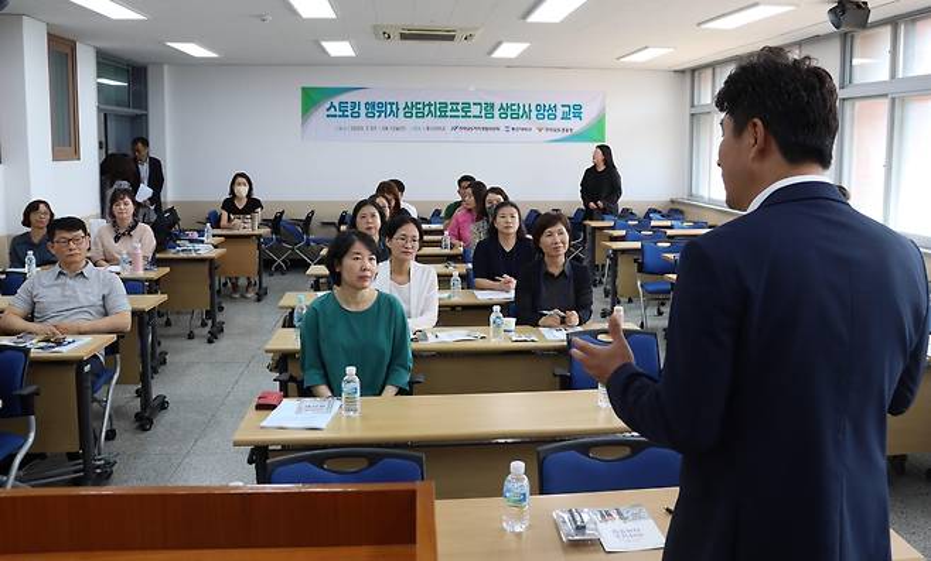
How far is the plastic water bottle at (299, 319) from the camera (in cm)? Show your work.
Opposite edges: (304, 294), (296, 338)
Actual size ≈ 26.6 cm
Size in the image = sqrt((304 - 296)^2 + (338 - 294)^2) = 45 px
Focal length ≈ 850 px
Depth = focal length * actual size / size in the image = 850 * 26.6 / 45 = 502.4 cm
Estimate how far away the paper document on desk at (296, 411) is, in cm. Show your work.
Opposite edges: (260, 425), (340, 401)
Actual size ≈ 33.1 cm
Size in the image = sqrt((340 - 260)^2 + (425 - 401)^2) = 84 px
Depth = focal length * actual size / size in the image = 850 * 33.1 / 84 = 334.9 cm
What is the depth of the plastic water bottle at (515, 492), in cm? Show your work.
Opposite edges: (516, 460), (516, 533)
Actual size ≈ 20.1 cm
Size in the image = 533 - 460 = 73 px
Depth = focal length * actual size / size in the image = 850 * 20.1 / 73 = 234.0 cm
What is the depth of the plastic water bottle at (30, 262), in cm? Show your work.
Opposite edges: (28, 250), (31, 276)
Actual size ≈ 21.1 cm
Size in the image = sqrt((31 - 28)^2 + (276 - 250)^2) = 26 px
Depth = focal length * actual size / size in the image = 850 * 21.1 / 26 = 689.8 cm
